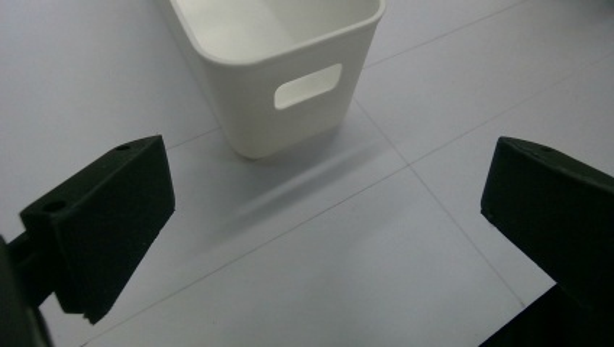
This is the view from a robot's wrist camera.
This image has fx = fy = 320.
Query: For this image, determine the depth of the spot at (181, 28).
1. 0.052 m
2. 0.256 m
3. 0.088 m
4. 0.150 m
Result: 4.
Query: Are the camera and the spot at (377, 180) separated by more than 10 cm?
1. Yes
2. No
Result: 1.
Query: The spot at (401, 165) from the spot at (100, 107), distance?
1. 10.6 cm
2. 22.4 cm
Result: 2.
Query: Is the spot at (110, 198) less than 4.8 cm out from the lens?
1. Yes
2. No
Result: 2.
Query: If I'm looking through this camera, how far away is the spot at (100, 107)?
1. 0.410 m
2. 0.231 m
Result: 2.
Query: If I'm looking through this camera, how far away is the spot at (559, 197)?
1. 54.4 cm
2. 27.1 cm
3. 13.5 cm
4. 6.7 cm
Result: 4.
